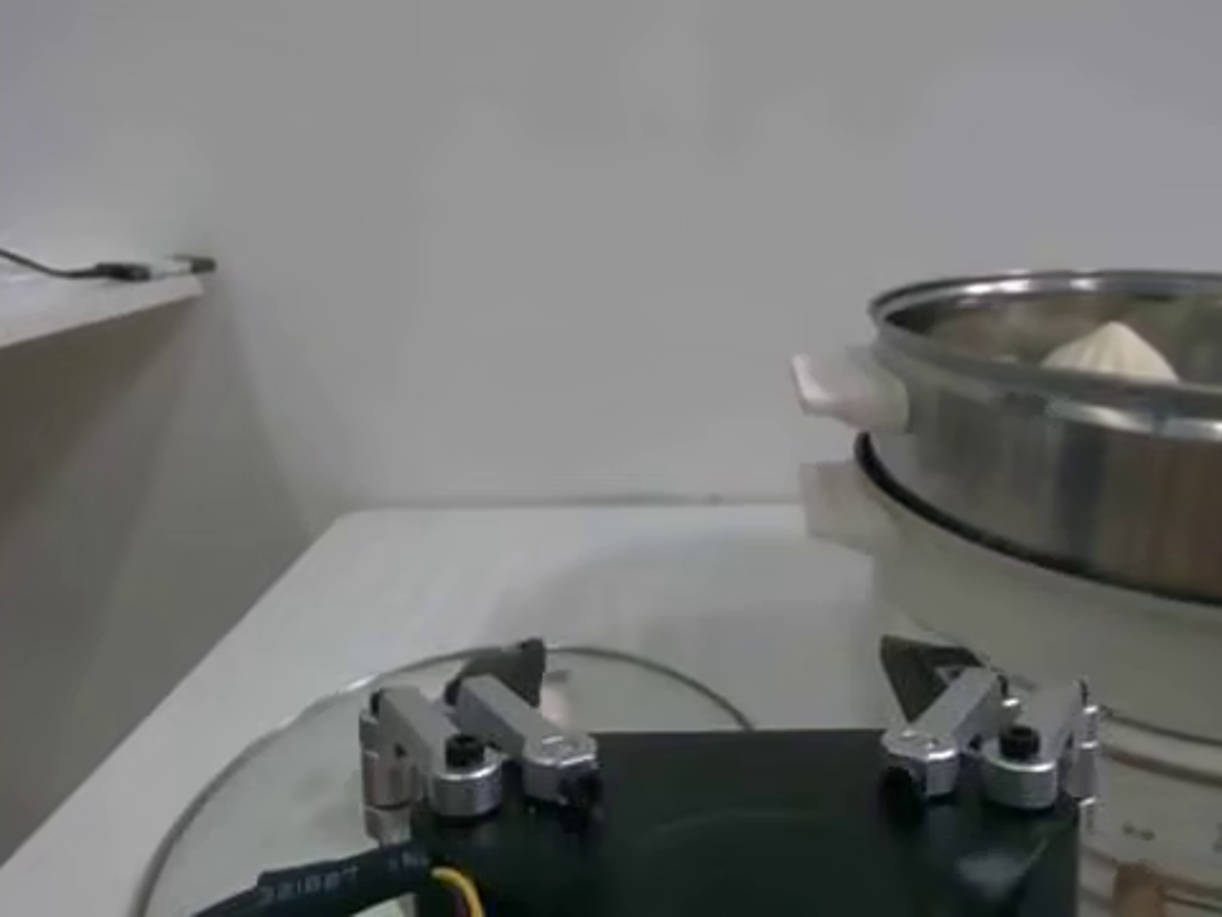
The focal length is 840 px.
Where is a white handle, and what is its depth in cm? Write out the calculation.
Position in the image: (849, 390)
Edges: (795, 389), (905, 389)
Size in pixels = 905 − 795 = 110 px
True size ≈ 4.7 cm
Distance from the camera = focal length × true size / size in pixels = 840 × 4.7 / 110 = 35.9 cm
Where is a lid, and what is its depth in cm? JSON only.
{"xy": [271, 818], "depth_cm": 39.2}
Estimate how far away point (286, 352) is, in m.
0.695
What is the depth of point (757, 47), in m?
0.604
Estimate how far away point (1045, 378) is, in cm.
28.4
